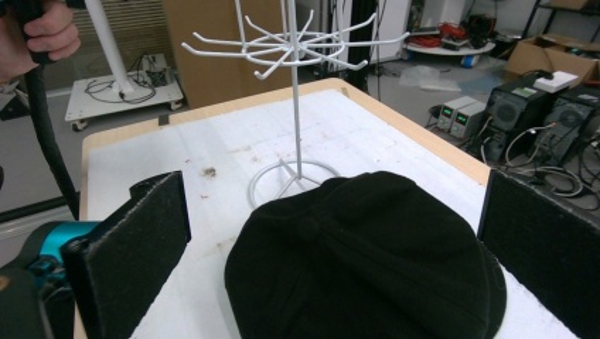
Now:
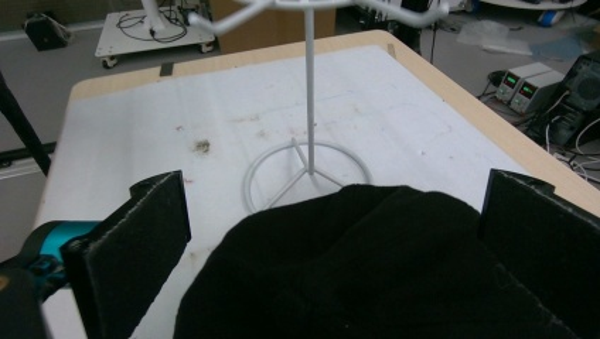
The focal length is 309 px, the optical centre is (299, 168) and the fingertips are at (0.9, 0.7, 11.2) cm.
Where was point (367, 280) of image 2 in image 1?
[349, 211]
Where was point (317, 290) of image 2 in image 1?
[322, 214]
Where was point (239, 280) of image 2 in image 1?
[272, 226]
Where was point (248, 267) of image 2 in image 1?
[276, 217]
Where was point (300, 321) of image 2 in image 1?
[315, 232]
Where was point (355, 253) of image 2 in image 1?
[340, 198]
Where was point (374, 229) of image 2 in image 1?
[349, 186]
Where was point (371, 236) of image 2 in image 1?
[348, 190]
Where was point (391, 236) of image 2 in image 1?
[360, 189]
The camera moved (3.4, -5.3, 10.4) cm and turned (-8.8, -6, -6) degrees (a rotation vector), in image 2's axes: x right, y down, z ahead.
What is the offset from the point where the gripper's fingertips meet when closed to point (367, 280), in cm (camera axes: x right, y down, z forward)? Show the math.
In image 1: (349, 211)
Lens distortion: small
With the camera's turn undone = (349, 211) rotated by (8.8, 6, 6) degrees = (380, 170)
Shift in y = 170 − 280 = -110 px
Pixels from centre = 170 − 168 = 2 px
Depth = (focal length × move down − pixels from centre × move ahead) / shift = (309 × (-5.3) − 2 × 10.4) / (-110) = (-1637.7 − 20.8) / (-110) = -1658.5 / (-110) = 15.1 cm
Right of the camera = (x − centre x) × depth / focal length = (367 − 299) × 15.1 / 309 = 3.3 cm
Down from the camera = (y − centre y) × depth / focal length = (280 − 168) × 15.1 / 309 = 5.5 cm
From the fingertips = (right, down, depth) − fingertips = (3.3, 5.5, 15.1) − (0.9, 0.7, 11.2) = (2.4, 4.8, 3.9) cm
Between the fingers? no
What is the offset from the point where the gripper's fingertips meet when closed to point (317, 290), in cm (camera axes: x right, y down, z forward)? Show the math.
In image 1: (322, 214)
Lens distortion: small
With the camera's turn undone = (322, 214) rotated by (8.8, 6, 6) degrees = (352, 170)
Shift in y = 170 − 290 = -120 px
Pixels from centre = 170 − 168 = 2 px
Depth = (focal length × move down − pixels from centre × move ahead) / shift = (309 × (-5.3) − 2 × 10.4) / (-120) = (-1637.7 − 20.8) / (-120) = -1658.5 / (-120) = 13.8 cm
Right of the camera = (x − centre x) × depth / focal length = (317 − 299) × 13.8 / 309 = 0.8 cm
Down from the camera = (y − centre y) × depth / focal length = (290 − 168) × 13.8 / 309 = 5.4 cm
From the fingertips = (right, down, depth) − fingertips = (0.8, 5.4, 13.8) − (0.9, 0.7, 11.2) = (-0.1, 4.7, 2.6) cm
Between the fingers? no
